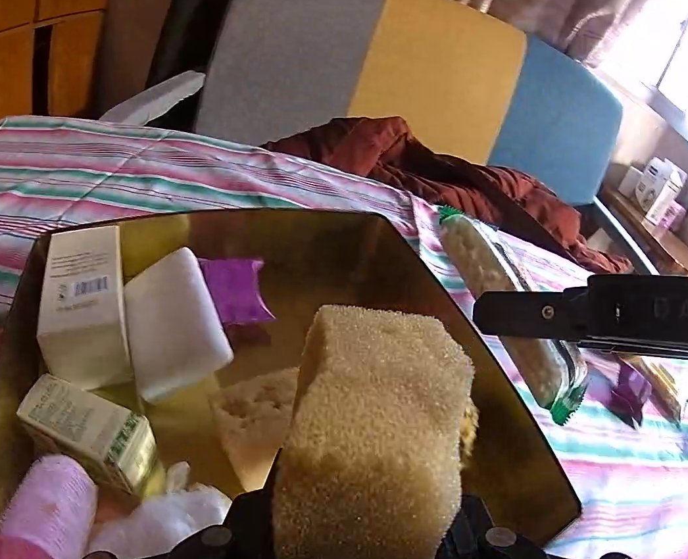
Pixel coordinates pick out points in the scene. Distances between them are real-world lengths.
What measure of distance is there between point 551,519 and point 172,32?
1.24 meters

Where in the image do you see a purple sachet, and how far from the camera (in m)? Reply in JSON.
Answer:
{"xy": [237, 291], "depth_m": 0.262}

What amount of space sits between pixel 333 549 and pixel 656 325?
0.325ft

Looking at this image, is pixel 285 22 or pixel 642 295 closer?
pixel 642 295

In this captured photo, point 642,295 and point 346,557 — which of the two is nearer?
point 346,557

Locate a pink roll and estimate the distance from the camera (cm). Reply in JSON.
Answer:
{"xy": [43, 525], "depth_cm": 9.0}

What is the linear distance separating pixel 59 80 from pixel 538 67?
1309 mm

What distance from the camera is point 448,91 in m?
0.92

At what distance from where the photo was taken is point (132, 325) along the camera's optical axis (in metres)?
0.23

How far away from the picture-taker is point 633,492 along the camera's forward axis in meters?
0.24

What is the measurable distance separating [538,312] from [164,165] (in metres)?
0.43

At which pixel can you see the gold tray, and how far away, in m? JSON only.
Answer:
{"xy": [497, 393], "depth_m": 0.227}

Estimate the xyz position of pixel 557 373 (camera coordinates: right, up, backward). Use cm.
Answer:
(8.4, -3.4, -14.0)

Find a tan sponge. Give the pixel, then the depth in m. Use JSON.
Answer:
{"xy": [375, 446], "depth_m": 0.064}

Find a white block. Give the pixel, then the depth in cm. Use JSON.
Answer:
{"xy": [175, 331], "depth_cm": 21.5}

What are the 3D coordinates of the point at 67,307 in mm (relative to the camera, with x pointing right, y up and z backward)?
(-151, -8, -183)

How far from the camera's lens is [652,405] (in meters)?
0.35

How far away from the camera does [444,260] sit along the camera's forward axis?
16.91 inches

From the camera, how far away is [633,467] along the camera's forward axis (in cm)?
26.4

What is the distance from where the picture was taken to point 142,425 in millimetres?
163

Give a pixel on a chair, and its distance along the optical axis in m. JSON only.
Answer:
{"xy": [431, 51], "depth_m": 0.882}

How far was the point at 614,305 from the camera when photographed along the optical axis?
9.8 cm
